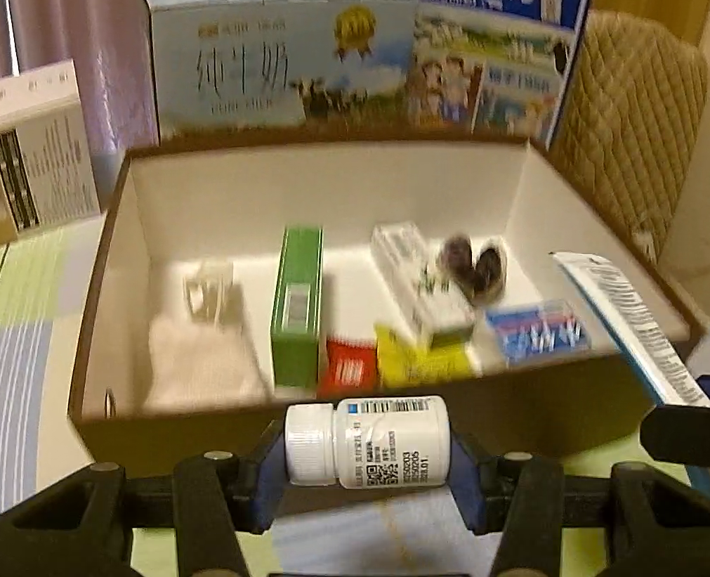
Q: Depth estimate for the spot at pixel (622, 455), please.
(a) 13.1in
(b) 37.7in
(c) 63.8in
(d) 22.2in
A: (a) 13.1in
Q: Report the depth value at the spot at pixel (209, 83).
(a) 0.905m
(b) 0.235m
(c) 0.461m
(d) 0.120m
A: (c) 0.461m
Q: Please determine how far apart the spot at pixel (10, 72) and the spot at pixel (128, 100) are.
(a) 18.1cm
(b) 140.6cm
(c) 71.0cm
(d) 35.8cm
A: (d) 35.8cm
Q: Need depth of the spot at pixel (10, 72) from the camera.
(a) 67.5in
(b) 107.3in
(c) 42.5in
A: (c) 42.5in
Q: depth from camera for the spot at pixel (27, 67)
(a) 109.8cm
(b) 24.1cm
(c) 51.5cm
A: (a) 109.8cm
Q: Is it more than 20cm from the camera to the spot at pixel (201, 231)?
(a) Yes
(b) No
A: (a) Yes
